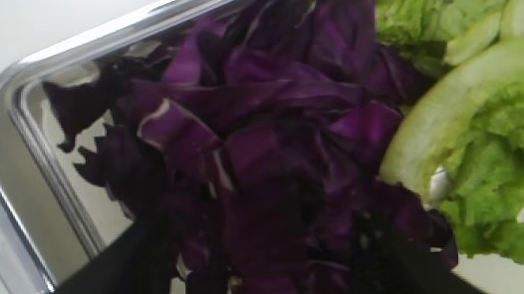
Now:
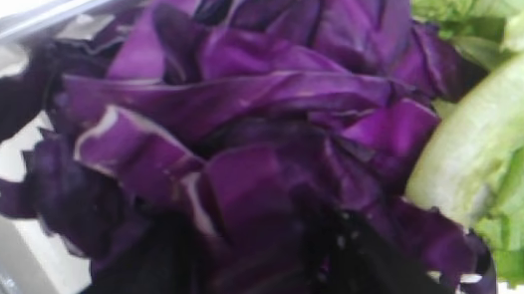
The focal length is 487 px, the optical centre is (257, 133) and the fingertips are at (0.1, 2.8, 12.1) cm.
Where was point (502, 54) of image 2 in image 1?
[444, 67]
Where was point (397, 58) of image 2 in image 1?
[367, 70]
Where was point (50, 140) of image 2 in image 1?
[117, 127]
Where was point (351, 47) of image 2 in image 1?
[333, 62]
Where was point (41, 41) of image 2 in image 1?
[113, 58]
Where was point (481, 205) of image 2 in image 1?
[443, 191]
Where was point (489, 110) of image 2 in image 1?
[436, 108]
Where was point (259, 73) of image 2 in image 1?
[267, 80]
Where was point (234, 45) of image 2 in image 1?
[249, 60]
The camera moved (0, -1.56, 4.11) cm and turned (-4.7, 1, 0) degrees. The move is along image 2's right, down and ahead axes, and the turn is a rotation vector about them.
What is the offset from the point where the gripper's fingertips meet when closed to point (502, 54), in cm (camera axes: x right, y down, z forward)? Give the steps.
Same point in image 1: (444, 67)
Lens distortion: small
Corrected for the turn = (444, 67) rotated by (4.7, -1, 0) degrees = (437, 26)
Shift in x = 437 - 502 = -65 px
Pixels from centre = 437 - 257 = 180 px
Depth = (focal length * move right - pixels from centre * move ahead) / shift = (487 * 0 - 180 * 4.11) / (-65) = (0 - 739.8) / (-65) = -739.8 / (-65) = 11.4 cm
Right of the camera = (x - centre x) * depth / focal length = (502 - 257) * 11.4 / 487 = 5.7 cm
Down from the camera = (y - centre y) * depth / focal length = (54 - 133) * 11.4 / 487 = -1.8 cm
From the fingertips = (right, down, depth) - fingertips = (5.7, -1.8, 11.4) - (0.1, 2.8, 12.1) = (5.6, -4.6, -0.7) cm
Would the fingertips close on that exact spot? no
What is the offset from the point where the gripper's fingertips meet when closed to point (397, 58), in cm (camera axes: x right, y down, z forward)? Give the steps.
Same point in image 1: (367, 70)
Lens distortion: small
Corrected for the turn = (367, 70) rotated by (4.7, -1, 0) degrees = (360, 29)
Shift in x = 360 - 397 = -37 px
Pixels from centre = 360 - 257 = 103 px
Depth = (focal length * move right - pixels from centre * move ahead) / shift = (487 * 0 - 103 * 4.11) / (-37) = (0 - 423.33) / (-37) = -423.33 / (-37) = 11.4 cm
Right of the camera = (x - centre x) * depth / focal length = (397 - 257) * 11.4 / 487 = 3.3 cm
Down from the camera = (y - centre y) * depth / focal length = (58 - 133) * 11.4 / 487 = -1.8 cm
From the fingertips = (right, down, depth) - fingertips = (3.3, -1.8, 11.4) - (0.1, 2.8, 12.1) = (3.2, -4.6, -0.7) cm
Would the fingertips close on that exact spot? no
